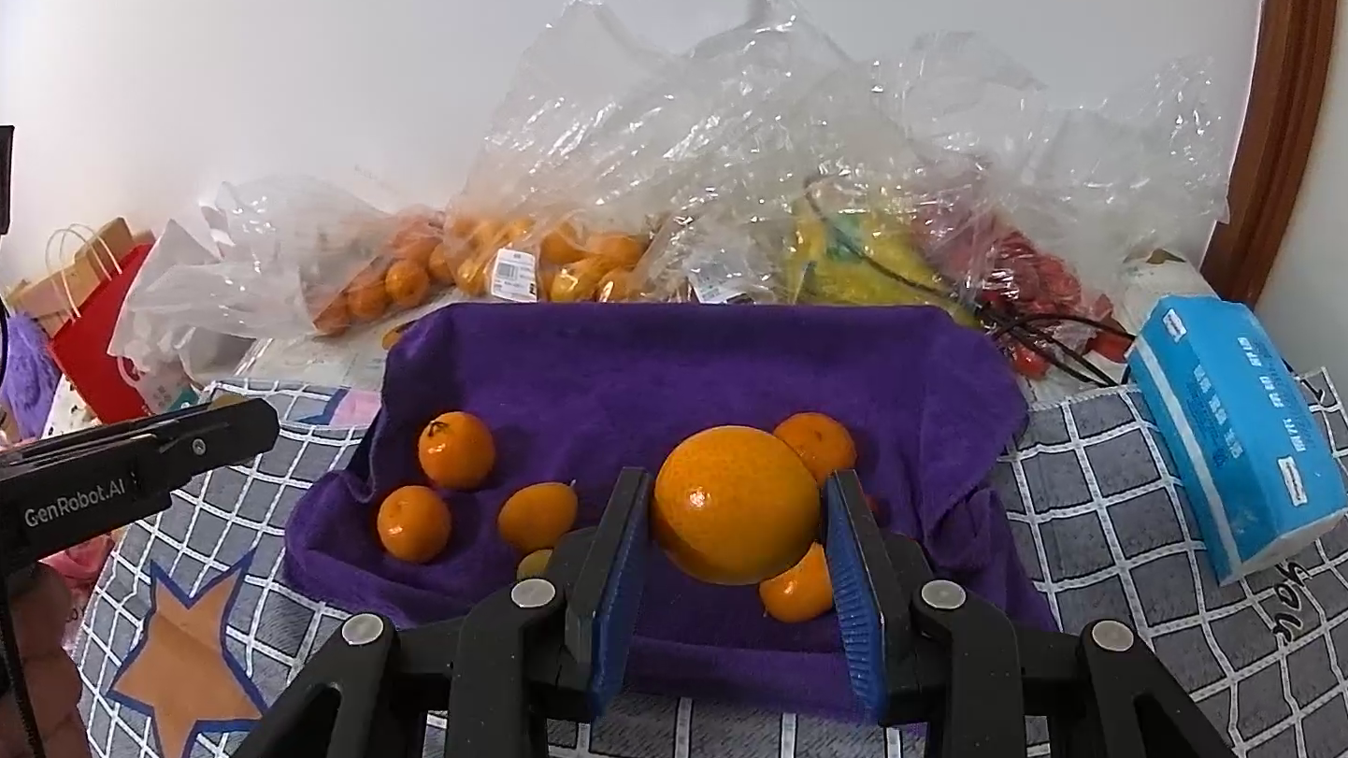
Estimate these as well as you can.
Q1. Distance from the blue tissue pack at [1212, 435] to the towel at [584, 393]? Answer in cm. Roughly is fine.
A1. 36

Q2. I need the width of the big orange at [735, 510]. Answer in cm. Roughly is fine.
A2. 3

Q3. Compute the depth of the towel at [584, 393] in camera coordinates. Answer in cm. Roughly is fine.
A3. 34

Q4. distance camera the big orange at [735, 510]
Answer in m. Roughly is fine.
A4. 0.11

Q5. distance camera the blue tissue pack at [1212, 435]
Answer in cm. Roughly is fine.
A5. 22

